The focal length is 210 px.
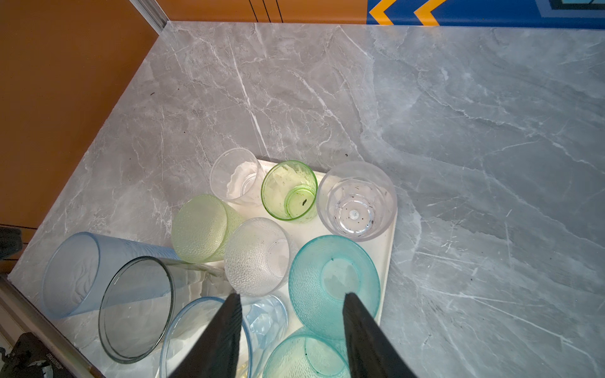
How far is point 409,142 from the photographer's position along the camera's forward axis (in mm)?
328

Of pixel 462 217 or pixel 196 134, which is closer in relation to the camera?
pixel 462 217

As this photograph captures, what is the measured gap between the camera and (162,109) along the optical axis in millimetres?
500

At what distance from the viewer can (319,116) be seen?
385mm

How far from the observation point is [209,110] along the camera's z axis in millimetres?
460

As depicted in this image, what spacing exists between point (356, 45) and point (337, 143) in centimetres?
20.4

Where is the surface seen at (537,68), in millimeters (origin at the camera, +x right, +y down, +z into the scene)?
(360, -158, 315)

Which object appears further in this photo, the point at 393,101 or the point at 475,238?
the point at 393,101

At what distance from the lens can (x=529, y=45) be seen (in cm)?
33.0

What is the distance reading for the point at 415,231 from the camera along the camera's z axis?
0.286m

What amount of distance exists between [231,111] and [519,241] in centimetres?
48.9

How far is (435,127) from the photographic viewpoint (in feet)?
1.067

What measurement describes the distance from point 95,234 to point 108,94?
1.662 feet

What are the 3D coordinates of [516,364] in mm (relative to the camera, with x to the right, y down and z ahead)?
(233, 179, 223)

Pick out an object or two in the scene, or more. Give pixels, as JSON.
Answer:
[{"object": "teal glass", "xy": [334, 262]}]

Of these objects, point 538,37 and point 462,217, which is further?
point 538,37

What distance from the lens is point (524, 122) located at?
0.971ft

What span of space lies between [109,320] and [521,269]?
445 millimetres
